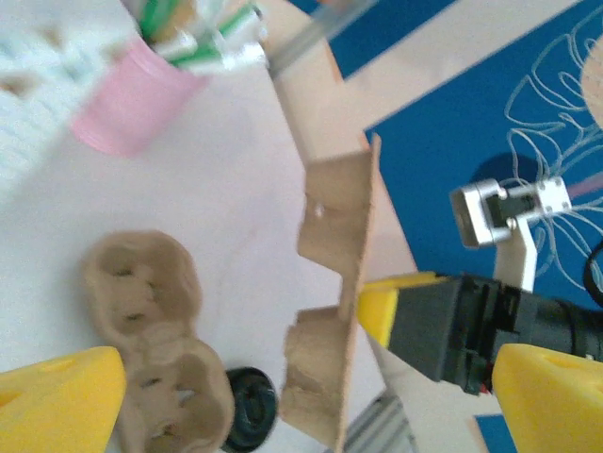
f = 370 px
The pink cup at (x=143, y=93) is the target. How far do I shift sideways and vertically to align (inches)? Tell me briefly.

Just 6.2 inches left and 1.3 inches up.

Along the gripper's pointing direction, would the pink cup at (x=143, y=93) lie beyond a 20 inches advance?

no

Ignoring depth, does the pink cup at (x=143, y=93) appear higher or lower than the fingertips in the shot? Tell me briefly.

In the shot, the pink cup at (x=143, y=93) appears higher than the fingertips.

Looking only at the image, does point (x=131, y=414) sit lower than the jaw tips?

Yes.

